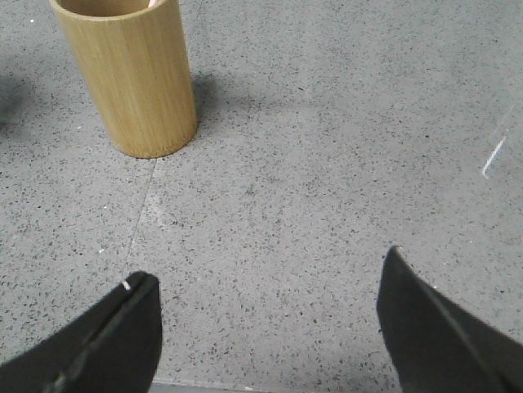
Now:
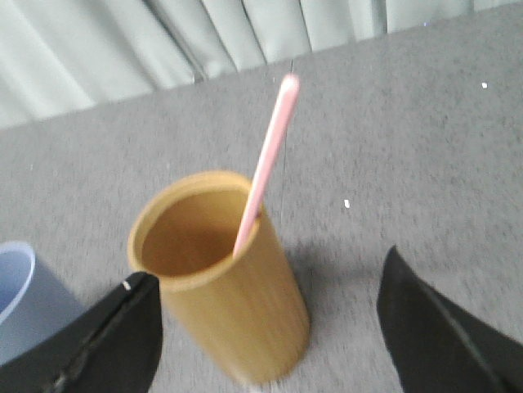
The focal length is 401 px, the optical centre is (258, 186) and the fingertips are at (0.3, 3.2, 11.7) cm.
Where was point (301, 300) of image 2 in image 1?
[193, 95]
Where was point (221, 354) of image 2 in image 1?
[116, 101]
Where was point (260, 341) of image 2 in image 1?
[154, 107]
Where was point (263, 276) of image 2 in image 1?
[166, 42]
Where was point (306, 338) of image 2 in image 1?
[192, 130]
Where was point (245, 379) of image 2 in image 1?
[134, 138]
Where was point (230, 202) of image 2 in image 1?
out of view
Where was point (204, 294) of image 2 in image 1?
[114, 32]
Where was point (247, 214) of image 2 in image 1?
out of view
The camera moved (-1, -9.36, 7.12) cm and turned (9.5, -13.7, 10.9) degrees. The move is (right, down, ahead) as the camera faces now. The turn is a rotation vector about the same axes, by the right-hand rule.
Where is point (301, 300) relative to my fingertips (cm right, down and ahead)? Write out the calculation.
Same point in image 1: (193, 95)
Lens distortion: small
Corrected for the turn = (193, 95) rotated by (-9.5, 13.7, -10.9) degrees = (280, 168)
Disparity in y = 168 - 300 = -132 px
Pixels from centre = 168 - 186 = -18 px
Depth = (focal length * move down - pixels from centre * move ahead) / disparity = (401 * (-9.36) - (-18) * 7.12) / (-132) = (-3753.36 - (-128.16)) / (-132) = -3625.2 / (-132) = 27.5 cm
Right of the camera = (x - centre x) * depth / focal length = (301 - 258) * 27.5 / 401 = 2.9 cm
Down from the camera = (y - centre y) * depth / focal length = (300 - 186) * 27.5 / 401 = 7.8 cm
Offset = (right, down, depth) - fingertips = (2.9, 7.8, 27.5) - (0.3, 3.2, 11.7) = (2.6, 4.6, 15.8) cm
Would the fingertips close on that exact spot? no
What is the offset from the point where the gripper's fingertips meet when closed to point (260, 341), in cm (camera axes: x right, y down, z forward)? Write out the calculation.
Same point in image 1: (154, 107)
Lens distortion: small
Corrected for the turn = (154, 107) rotated by (-9.5, 13.7, -10.9) degrees = (246, 187)
Disparity in y = 187 - 341 = -154 px
Pixels from centre = 187 - 186 = 1 px
Depth = (focal length * move down - pixels from centre * move ahead) / disparity = (401 * (-9.36) - 1 * 7.12) / (-154) = (-3753.36 - 7.12) / (-154) = -3760.48 / (-154) = 24.4 cm
Right of the camera = (x - centre x) * depth / focal length = (260 - 258) * 24.4 / 401 = 0.1 cm
Down from the camera = (y - centre y) * depth / focal length = (341 - 186) * 24.4 / 401 = 9.4 cm
Offset = (right, down, depth) - fingertips = (0.1, 9.4, 24.4) - (0.3, 3.2, 11.7) = (-0.2, 6.2, 12.7) cm
Would the fingertips close on that exact spot? no
